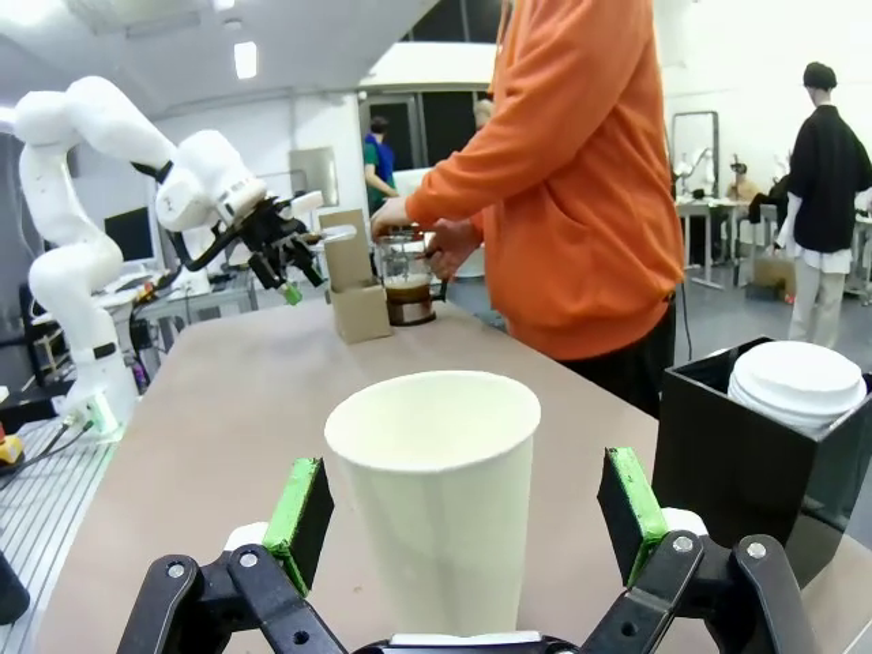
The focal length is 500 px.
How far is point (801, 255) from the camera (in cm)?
197.4
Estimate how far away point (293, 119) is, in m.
5.97
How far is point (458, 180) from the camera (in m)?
0.69
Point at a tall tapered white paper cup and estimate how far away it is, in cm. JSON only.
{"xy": [436, 478], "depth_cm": 16.5}
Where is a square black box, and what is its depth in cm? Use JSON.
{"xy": [736, 450], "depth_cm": 22.0}
